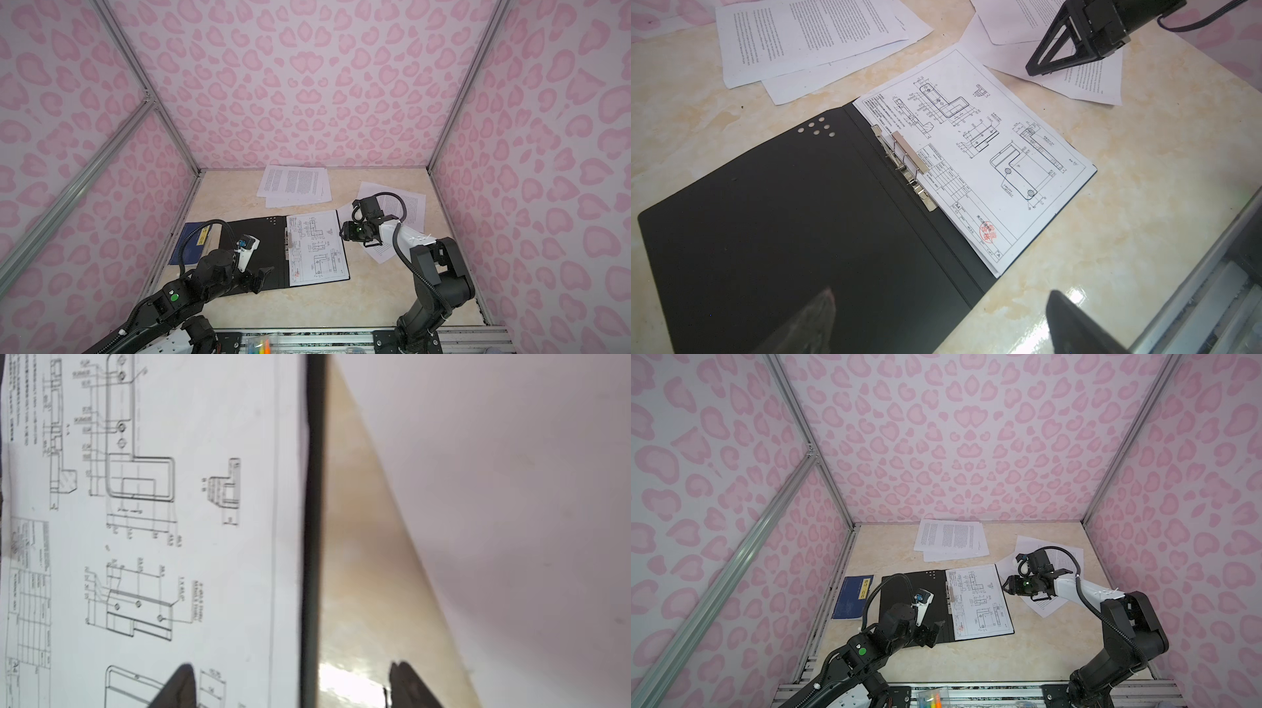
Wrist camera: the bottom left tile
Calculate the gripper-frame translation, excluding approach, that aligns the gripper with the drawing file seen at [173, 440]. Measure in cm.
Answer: 5.5 cm to the left, 2.9 cm up
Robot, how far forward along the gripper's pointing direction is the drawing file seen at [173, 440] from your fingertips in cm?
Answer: approx. 9.8 cm
